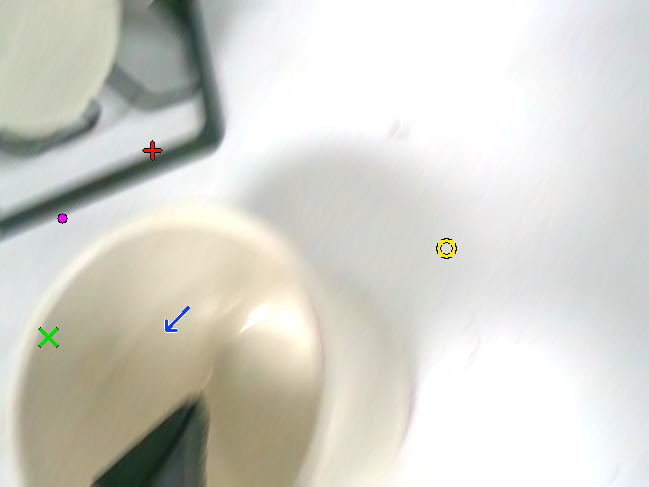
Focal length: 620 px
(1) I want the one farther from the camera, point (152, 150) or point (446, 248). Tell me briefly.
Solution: Between point (152, 150) and point (446, 248), the greater distance from the camera belongs to point (152, 150).
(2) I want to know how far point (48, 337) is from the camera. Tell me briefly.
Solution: Looking through the camera, point (48, 337) is about 17.8 centimeters away.
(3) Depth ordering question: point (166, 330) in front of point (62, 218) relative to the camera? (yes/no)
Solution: Yes
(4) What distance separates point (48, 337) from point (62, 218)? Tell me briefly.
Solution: Measured in 3D, the distance from point (48, 337) to point (62, 218) is 13.7 centimeters.
